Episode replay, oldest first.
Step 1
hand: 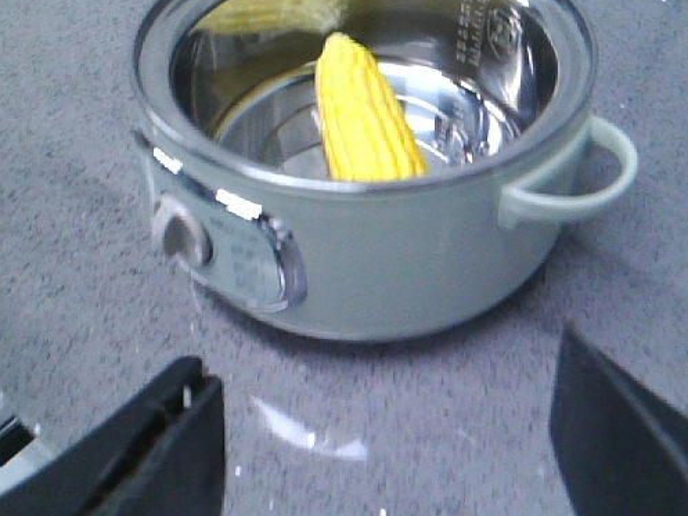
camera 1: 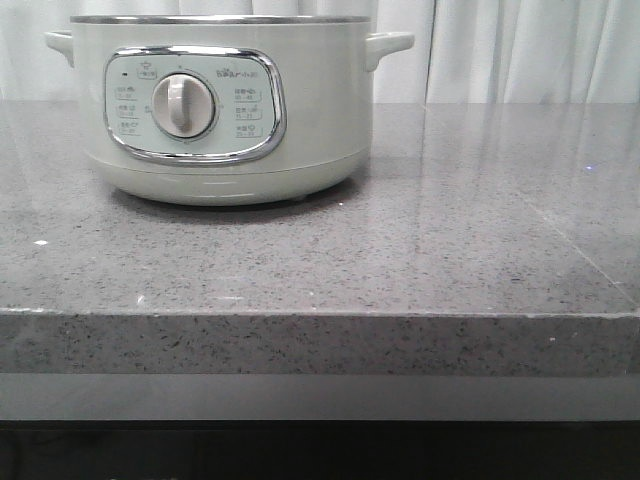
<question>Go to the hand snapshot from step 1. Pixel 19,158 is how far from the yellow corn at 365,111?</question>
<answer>Estimated: 10.7 inches.</answer>
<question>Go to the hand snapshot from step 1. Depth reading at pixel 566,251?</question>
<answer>Close to 16.7 inches.</answer>
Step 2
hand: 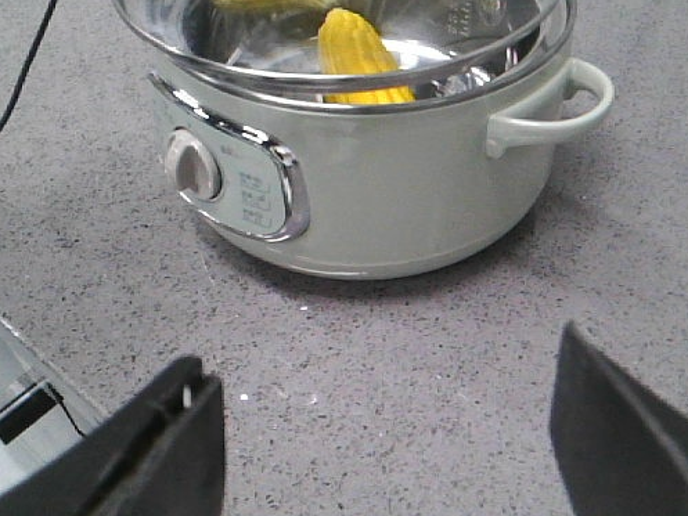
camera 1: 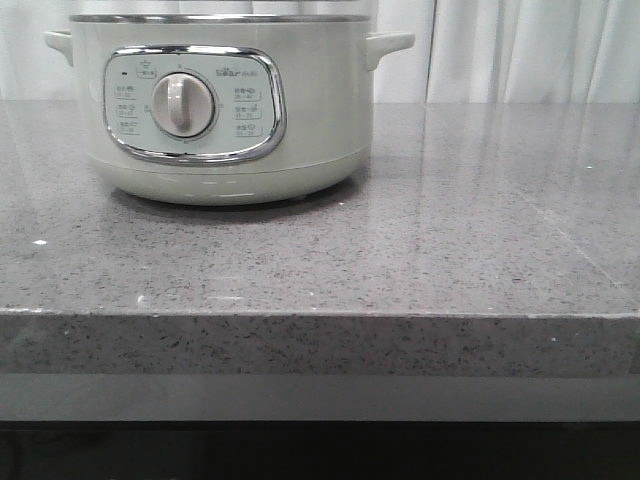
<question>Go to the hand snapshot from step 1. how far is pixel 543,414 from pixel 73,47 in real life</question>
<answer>Approximately 18.8 inches.</answer>
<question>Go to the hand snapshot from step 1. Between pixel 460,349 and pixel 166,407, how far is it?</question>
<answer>roughly 11.9 inches</answer>
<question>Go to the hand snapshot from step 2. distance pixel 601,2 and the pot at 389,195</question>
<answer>Roughly 17.0 inches.</answer>
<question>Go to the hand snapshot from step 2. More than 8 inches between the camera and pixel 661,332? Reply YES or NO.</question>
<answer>YES</answer>
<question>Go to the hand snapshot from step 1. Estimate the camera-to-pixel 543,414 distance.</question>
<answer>The depth is 14.1 inches.</answer>
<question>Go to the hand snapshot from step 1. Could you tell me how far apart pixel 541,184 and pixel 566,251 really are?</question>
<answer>Looks like 5.5 inches.</answer>
